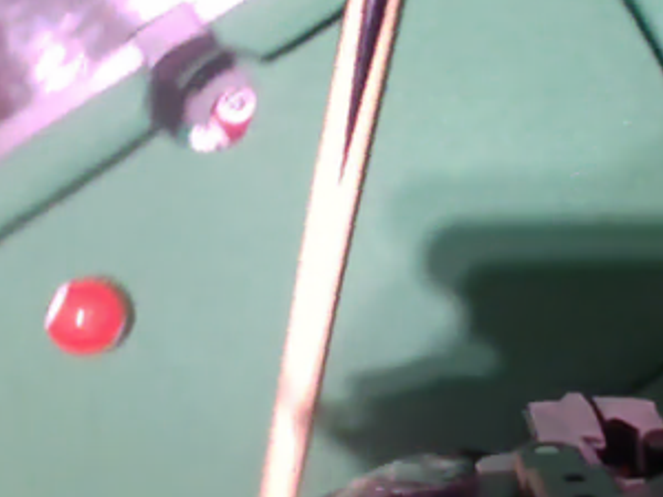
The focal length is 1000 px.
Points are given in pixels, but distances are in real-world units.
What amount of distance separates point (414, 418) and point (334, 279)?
0.067 metres

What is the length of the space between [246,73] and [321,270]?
0.076 metres

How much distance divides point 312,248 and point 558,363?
105mm

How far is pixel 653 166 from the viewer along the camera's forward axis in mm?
362

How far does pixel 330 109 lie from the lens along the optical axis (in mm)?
332

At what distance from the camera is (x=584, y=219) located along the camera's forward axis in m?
0.364

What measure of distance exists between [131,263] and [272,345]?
0.058 metres

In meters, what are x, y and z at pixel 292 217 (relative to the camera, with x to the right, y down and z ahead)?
(-0.014, -0.011, 0.363)

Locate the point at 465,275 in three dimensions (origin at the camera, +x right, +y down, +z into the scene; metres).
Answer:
(0.049, 0.010, 0.367)

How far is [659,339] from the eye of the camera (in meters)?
0.370

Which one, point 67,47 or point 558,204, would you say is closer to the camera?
point 558,204

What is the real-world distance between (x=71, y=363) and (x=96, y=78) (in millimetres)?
102

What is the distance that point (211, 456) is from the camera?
1.225ft

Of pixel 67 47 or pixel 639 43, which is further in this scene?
pixel 67 47

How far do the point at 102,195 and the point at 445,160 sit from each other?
4.81 inches

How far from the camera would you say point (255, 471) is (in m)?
0.374

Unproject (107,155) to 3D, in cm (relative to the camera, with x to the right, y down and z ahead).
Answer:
(-7.6, -3.2, 34.8)

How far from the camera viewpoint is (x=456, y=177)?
0.361m

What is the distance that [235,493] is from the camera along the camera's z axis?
375 mm

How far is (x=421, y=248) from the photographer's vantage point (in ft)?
1.198
